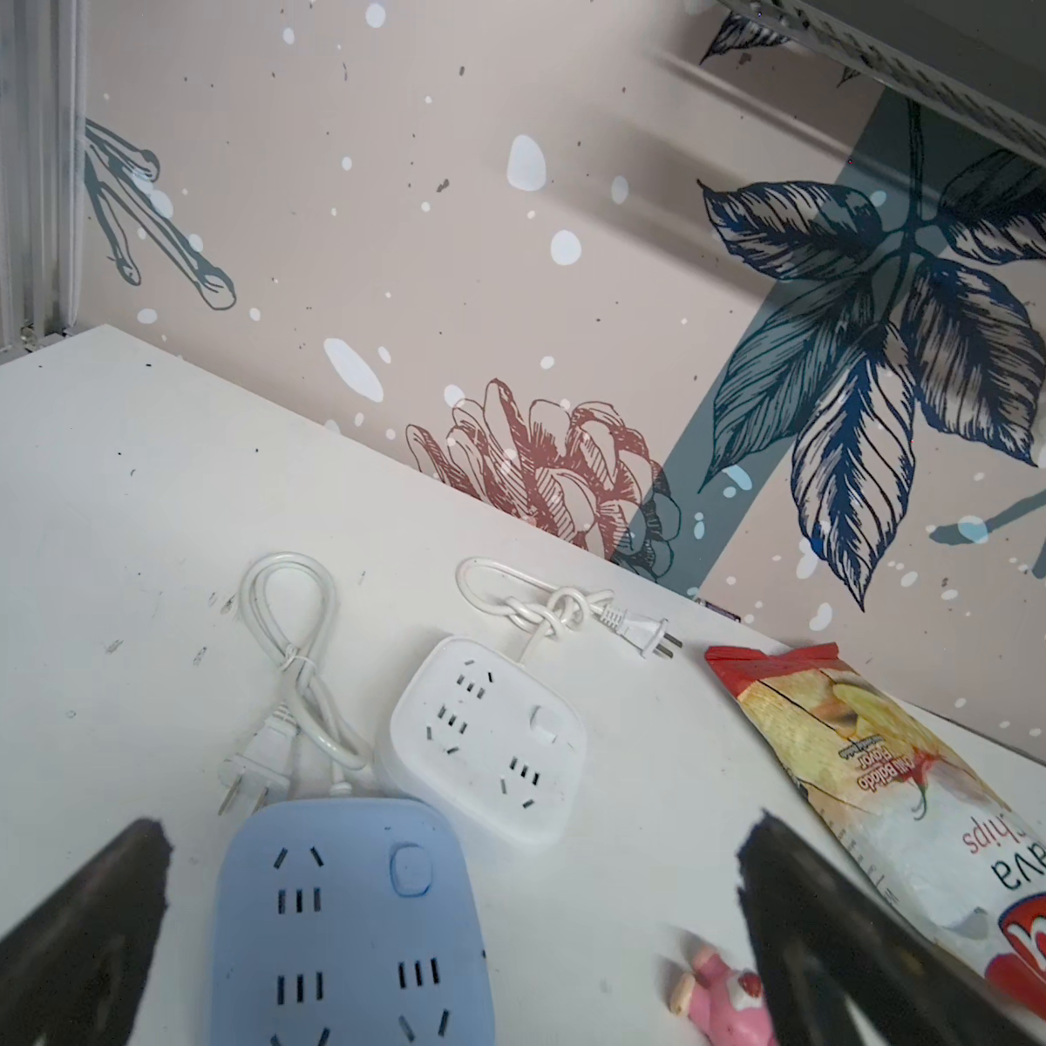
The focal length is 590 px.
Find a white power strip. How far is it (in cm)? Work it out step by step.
Pixel: (485, 738)
Edge pixels: (404, 692), (573, 801)
Size in the image = √((573 − 404)² + (801 − 692)²) = 201 px
Real size ≈ 9.6 cm
Depth = focal length × real size ÷ size in the image = 590 × 9.6 ÷ 201 = 28.2 cm
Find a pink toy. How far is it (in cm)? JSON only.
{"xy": [718, 993], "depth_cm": 25.3}
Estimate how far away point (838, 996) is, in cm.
7.4
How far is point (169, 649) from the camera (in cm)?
30.2
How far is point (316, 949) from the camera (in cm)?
20.3
